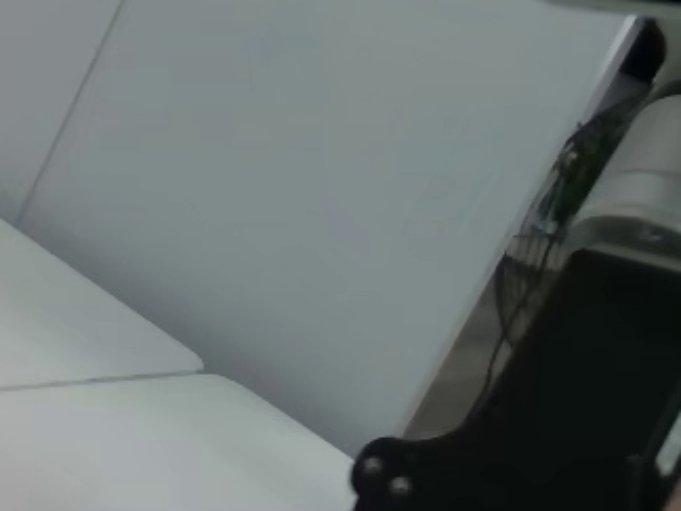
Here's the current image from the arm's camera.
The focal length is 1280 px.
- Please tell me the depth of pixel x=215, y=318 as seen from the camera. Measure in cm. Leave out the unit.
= 103.1
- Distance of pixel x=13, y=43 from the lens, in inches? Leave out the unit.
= 43.5
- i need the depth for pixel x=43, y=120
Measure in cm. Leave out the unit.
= 109.2
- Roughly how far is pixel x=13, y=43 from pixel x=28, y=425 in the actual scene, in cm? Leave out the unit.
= 50.9
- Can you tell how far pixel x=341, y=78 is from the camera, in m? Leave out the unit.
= 1.009
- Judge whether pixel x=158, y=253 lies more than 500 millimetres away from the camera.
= yes
